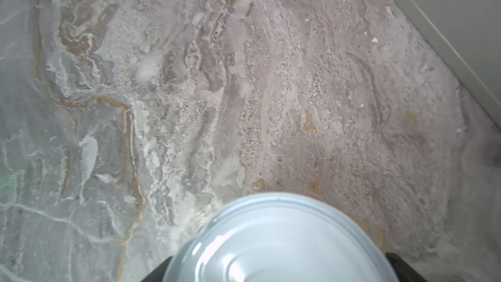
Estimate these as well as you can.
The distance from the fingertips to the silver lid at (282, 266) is 0.035 meters.
